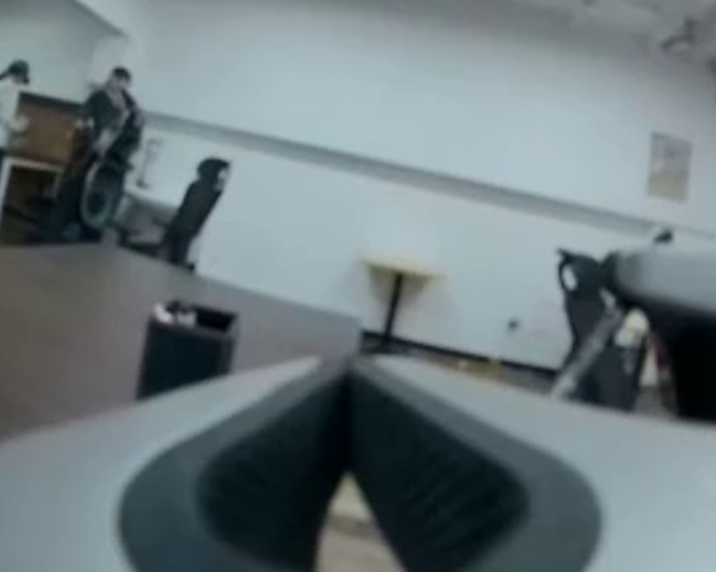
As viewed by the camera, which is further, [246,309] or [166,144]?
[166,144]

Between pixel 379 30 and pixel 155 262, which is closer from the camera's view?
pixel 155 262

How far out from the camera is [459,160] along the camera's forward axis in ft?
10.170

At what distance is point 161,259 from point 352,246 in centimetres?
157.7

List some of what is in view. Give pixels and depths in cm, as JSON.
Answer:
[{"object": "pen holder", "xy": [187, 352], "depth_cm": 40.6}]

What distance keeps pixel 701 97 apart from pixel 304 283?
4047 mm

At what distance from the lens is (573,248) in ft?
10.445

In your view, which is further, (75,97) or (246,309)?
(75,97)

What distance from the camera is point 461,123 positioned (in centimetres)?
303.9

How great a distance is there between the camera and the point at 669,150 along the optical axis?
9.697 ft

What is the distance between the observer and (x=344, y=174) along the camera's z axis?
320.9 centimetres

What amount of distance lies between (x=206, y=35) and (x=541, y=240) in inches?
138.04

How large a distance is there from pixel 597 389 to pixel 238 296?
3.508ft

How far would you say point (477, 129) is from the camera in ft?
9.968

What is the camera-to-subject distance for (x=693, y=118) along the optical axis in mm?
2884

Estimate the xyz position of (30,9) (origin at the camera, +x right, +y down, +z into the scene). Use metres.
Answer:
(-3.819, -2.879, 3.024)

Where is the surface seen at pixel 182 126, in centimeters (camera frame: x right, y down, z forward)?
(-160.9, -137.9, 323.6)

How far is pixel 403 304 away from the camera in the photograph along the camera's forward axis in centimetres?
334.3
